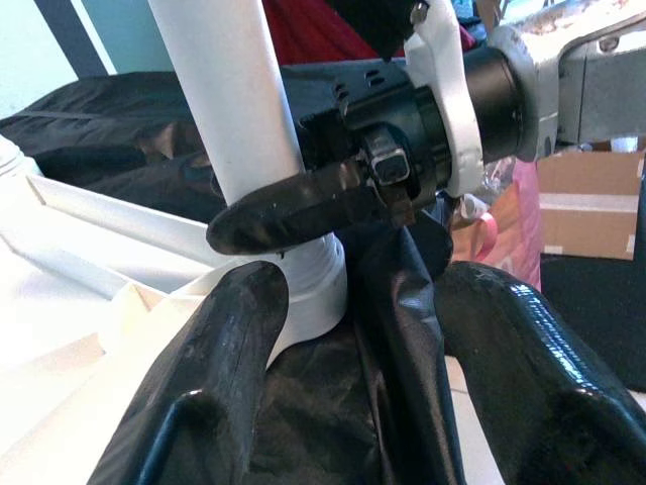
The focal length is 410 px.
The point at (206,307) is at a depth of 76 mm.
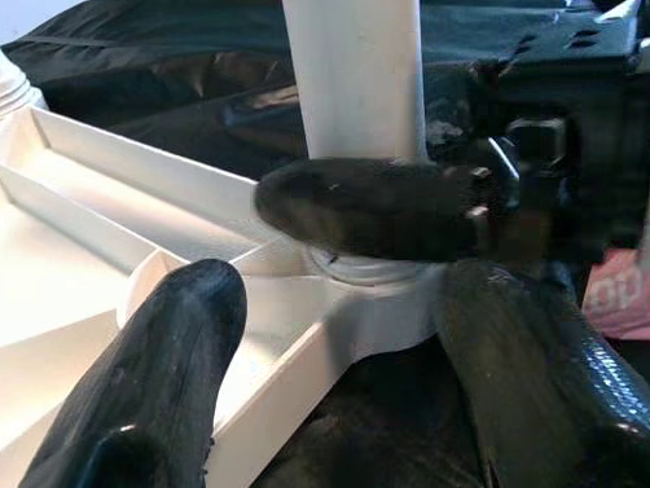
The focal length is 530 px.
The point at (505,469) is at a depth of 74 mm.
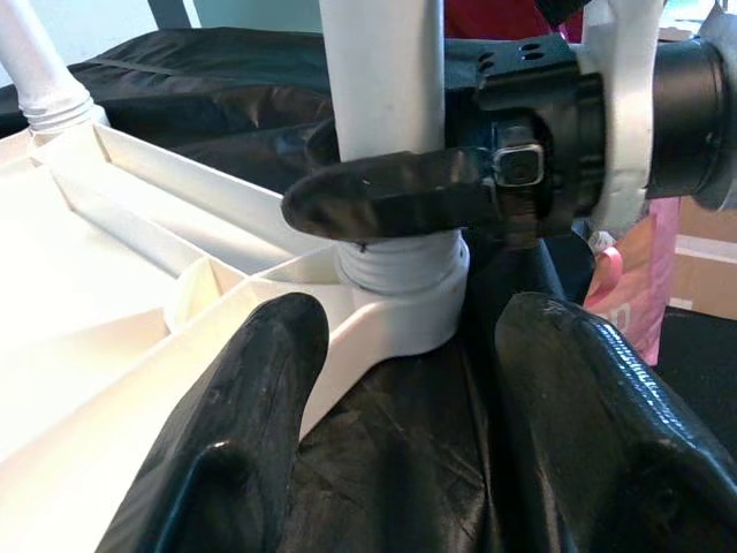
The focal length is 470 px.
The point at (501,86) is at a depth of 128 mm.
